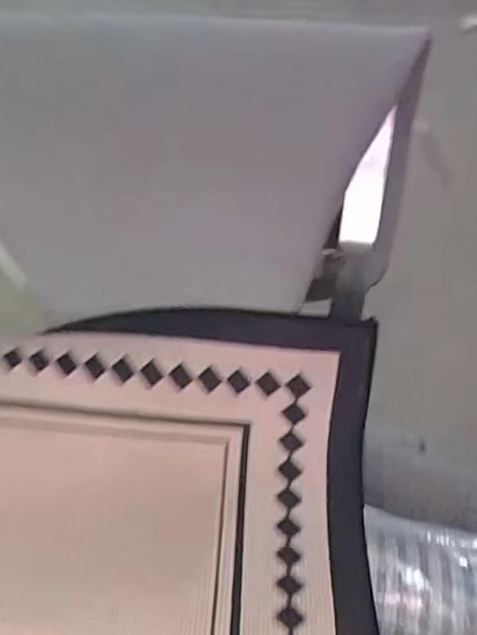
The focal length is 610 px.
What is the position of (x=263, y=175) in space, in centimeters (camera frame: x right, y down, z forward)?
(3.8, -21.2, 92.0)

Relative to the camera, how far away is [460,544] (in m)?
0.623

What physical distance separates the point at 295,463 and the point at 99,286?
0.308 metres

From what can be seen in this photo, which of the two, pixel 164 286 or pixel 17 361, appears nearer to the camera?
pixel 17 361

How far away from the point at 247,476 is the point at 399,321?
1570 mm

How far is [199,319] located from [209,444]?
134 millimetres

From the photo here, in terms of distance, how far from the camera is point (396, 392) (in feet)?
4.349

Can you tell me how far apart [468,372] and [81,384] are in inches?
37.82

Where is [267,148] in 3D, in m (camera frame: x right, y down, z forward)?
(0.041, -0.237, 0.865)

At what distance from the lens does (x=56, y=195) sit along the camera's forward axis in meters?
0.633

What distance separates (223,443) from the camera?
64.9cm

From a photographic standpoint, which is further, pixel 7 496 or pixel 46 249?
pixel 46 249

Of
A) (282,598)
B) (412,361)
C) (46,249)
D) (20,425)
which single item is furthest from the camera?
(412,361)

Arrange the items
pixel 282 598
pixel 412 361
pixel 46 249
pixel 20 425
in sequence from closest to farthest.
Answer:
pixel 282 598 < pixel 20 425 < pixel 46 249 < pixel 412 361

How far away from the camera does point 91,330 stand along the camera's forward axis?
2.167ft

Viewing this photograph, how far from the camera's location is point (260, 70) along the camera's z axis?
0.713 m

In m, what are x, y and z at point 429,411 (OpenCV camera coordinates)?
(0.413, 0.205, 1.328)

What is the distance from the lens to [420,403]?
1.326 metres

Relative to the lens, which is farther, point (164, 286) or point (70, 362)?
point (164, 286)

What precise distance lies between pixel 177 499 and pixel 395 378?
31.89 inches

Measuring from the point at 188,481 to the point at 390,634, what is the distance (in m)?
0.239

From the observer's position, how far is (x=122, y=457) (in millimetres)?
635

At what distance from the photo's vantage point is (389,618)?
566 millimetres
